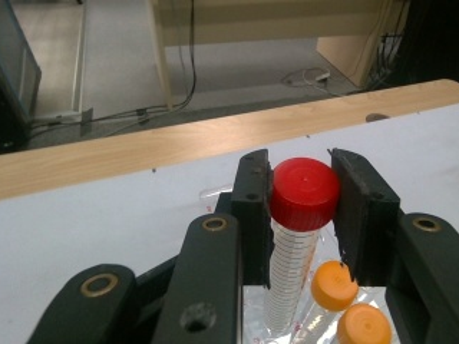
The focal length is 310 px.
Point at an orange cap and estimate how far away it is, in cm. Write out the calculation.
Position in the image: (334, 290)
Opposite edges: (320, 265), (344, 307)
Apparent size = √((344 − 320)² + (307 − 265)²) = 48 px
Physical size ≈ 2.0 cm
Distance from the camera = focal length × physical size ÷ apparent size = 310 × 2.0 ÷ 48 = 12.9 cm
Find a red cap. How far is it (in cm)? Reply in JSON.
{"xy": [304, 197], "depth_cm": 9.6}
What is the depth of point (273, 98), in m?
1.782
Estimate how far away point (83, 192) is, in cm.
31.8
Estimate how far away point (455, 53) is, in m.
1.207
